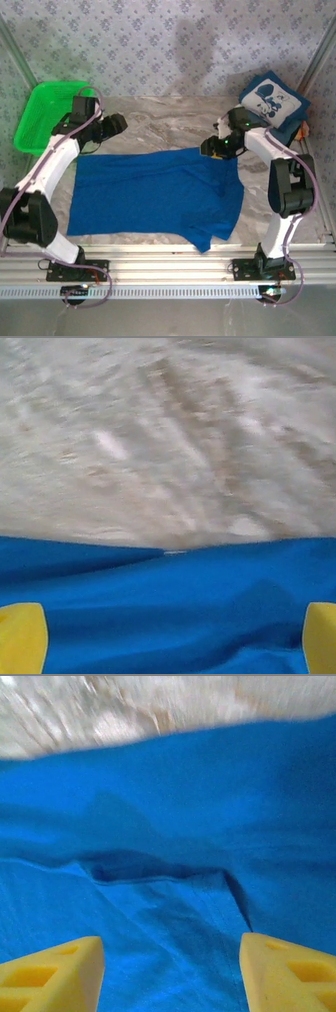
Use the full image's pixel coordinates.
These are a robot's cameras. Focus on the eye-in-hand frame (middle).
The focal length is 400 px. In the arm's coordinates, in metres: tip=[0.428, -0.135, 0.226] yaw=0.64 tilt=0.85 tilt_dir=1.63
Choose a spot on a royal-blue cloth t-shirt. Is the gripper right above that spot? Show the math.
Royal-blue cloth t-shirt: pixel (174, 602)
Where the gripper would land: (14, 589)
Gap right in the image ≈ 0.123 m
Gap up in the image ≈ -0.012 m
Image right, in the arm's axes = (cos(yaw), sin(yaw)) = (cos(0.64), sin(0.64)) = (0.802, 0.597)
Image up, in the arm's axes = (-sin(yaw), cos(yaw)) = (-0.597, 0.802)
Move = gap right × image right + gap up × image up = 0.123 × (0.802, 0.597) + (-0.012) × (-0.597, 0.802) = (0.106, 0.064) m
Goal = tip + move = (0.428, -0.135) + (0.106, 0.064) = (0.534, -0.071) m
Length of the move = √(0.106² + 0.064²) = 0.124 m
Lined up (within 0.02 m)? 0.124 ≥ 0.02, so no
